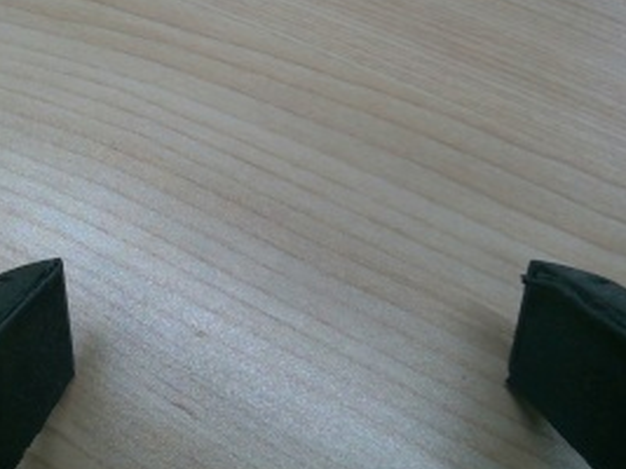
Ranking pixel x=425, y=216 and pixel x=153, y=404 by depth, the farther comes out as pixel x=425, y=216.
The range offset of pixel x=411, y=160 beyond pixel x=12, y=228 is 2.0cm.
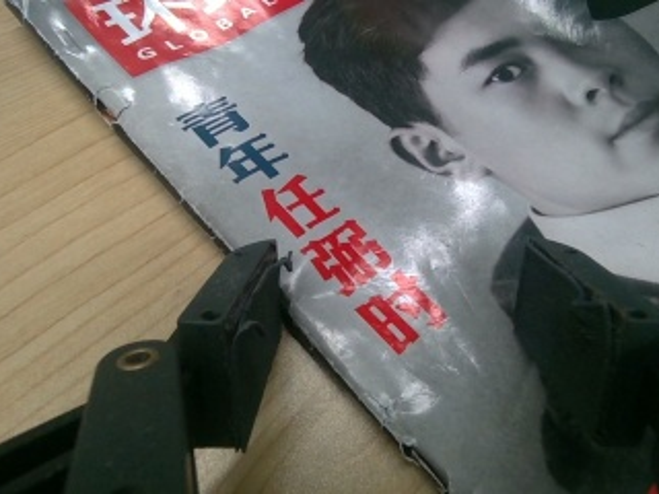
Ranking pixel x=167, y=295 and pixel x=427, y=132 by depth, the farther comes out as pixel x=427, y=132.
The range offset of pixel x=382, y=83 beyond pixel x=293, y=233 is 3.0cm.
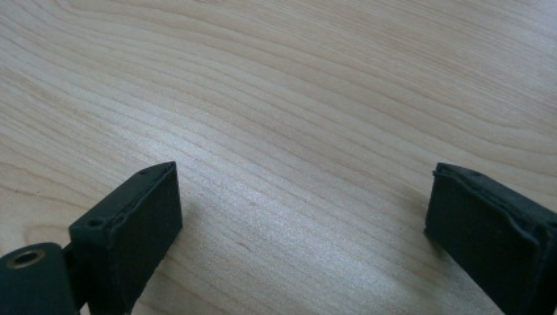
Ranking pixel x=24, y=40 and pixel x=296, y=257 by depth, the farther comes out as pixel x=24, y=40.
